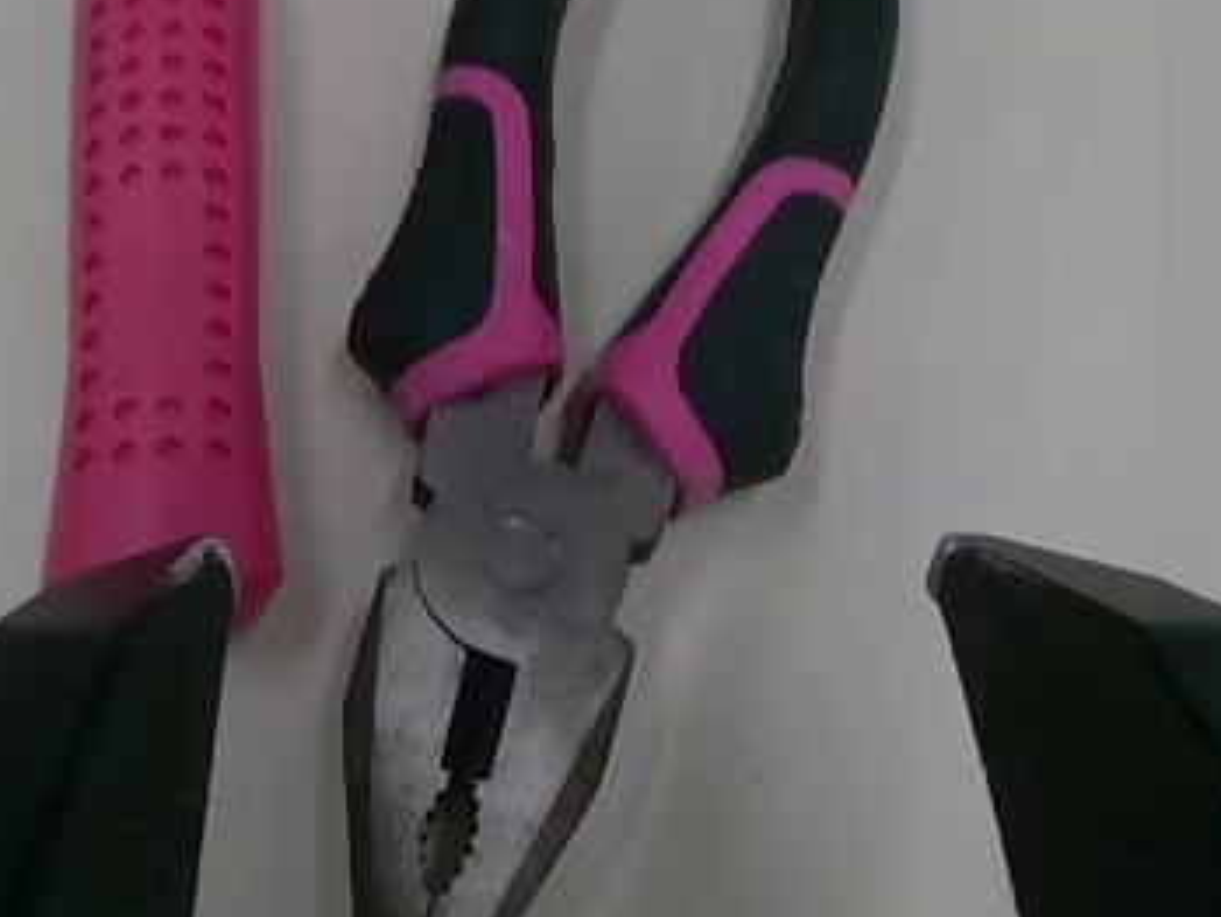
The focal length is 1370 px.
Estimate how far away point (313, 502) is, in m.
0.15
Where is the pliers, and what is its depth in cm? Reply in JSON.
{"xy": [519, 526], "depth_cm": 13.2}
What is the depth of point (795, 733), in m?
0.14
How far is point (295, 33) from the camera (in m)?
0.17
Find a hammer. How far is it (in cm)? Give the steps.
Location: (166, 201)
Opposite edges: (73, 108), (261, 119)
Size in the image = sqrt((261 - 73)^2 + (119 - 108)^2) = 188 px
True size: about 2.0 cm
Depth = focal length * true size / size in the image = 1370 * 2.0 / 188 = 14.6 cm
